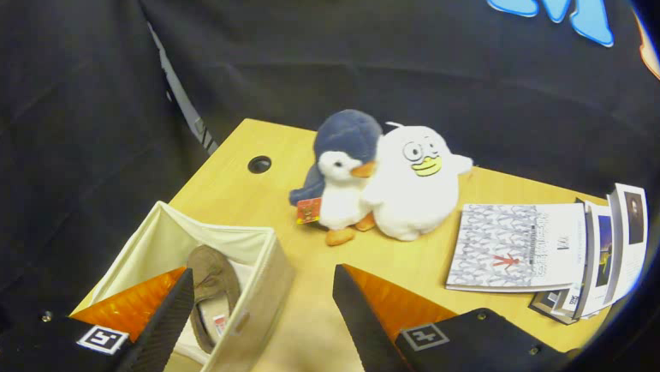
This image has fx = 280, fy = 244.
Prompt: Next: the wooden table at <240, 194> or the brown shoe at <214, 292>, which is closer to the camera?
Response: brown shoe

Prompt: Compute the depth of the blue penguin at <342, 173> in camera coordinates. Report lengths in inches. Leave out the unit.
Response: 14.9

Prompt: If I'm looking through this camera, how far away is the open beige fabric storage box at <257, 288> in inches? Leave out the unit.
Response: 11.6

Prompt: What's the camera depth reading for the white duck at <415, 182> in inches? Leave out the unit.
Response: 15.5

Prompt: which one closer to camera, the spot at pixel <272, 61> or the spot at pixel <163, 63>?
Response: spot at pixel <272, 61>

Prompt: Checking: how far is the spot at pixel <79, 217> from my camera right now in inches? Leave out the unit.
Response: 24.9

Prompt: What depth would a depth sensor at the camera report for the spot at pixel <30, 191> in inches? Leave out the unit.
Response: 17.9

